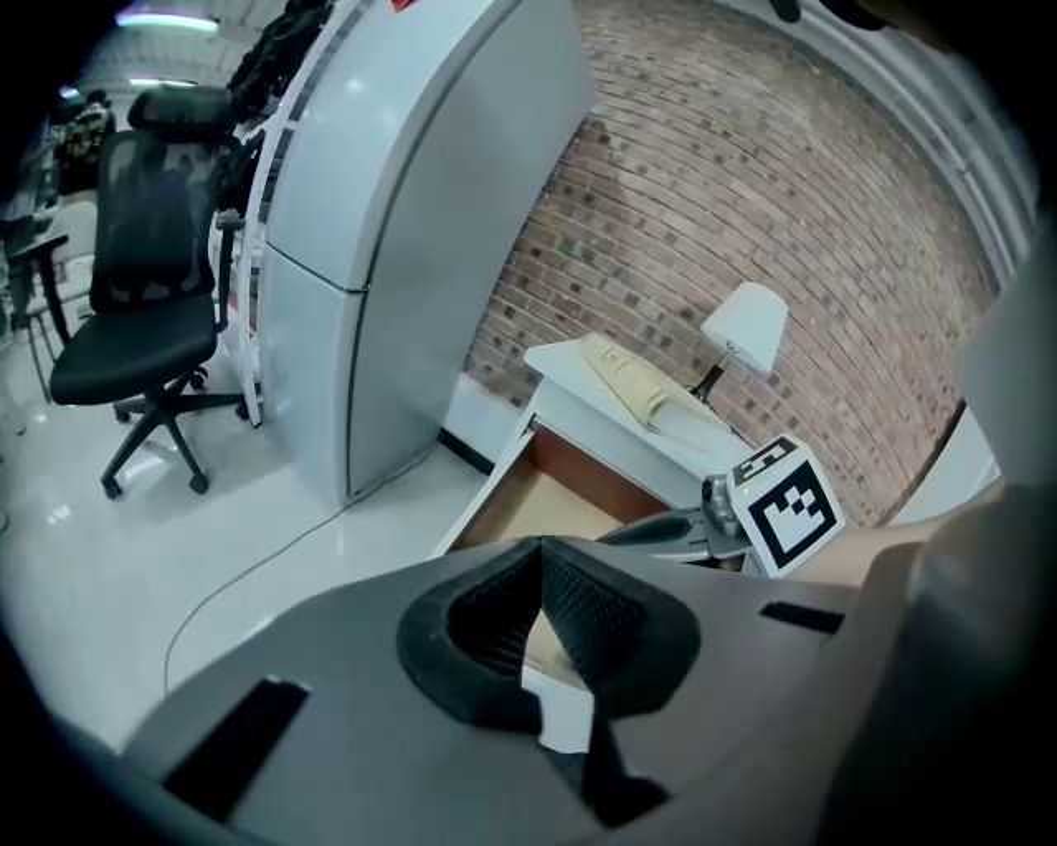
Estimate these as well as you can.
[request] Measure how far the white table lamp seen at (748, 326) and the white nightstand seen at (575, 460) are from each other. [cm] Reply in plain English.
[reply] About 52.9 cm.
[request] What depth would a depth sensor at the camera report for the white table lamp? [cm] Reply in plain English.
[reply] About 46.3 cm from the camera.
